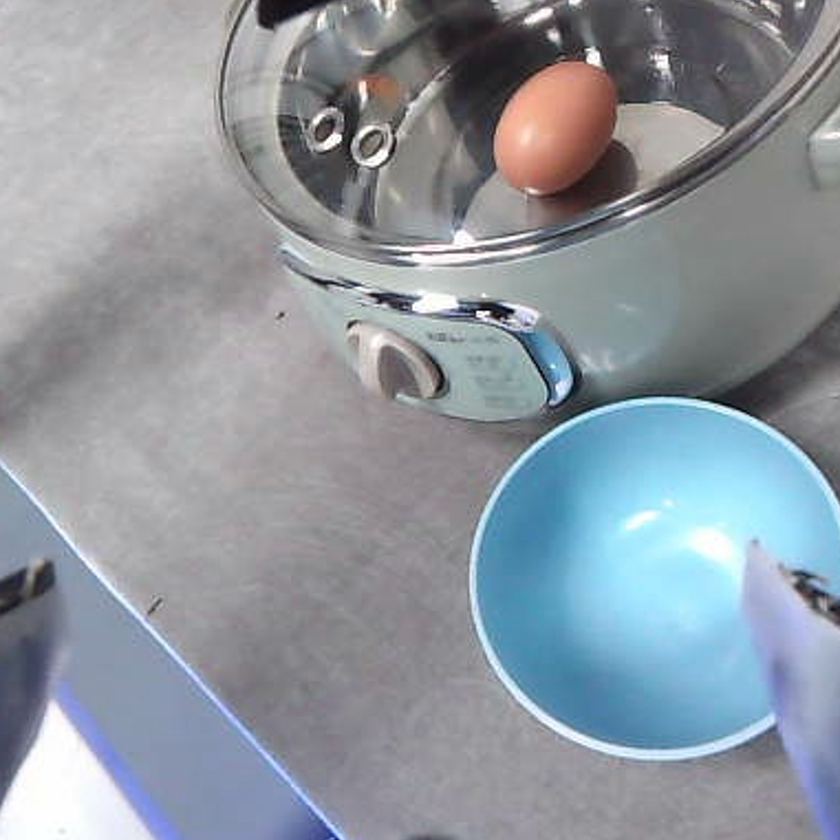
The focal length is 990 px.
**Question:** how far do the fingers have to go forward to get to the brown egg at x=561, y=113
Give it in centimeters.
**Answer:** Approximately 28.5 cm.

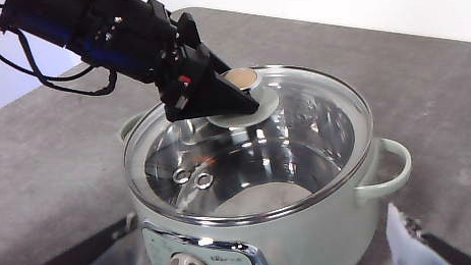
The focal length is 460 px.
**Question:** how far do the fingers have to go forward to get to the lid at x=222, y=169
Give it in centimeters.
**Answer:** Approximately 35.6 cm.

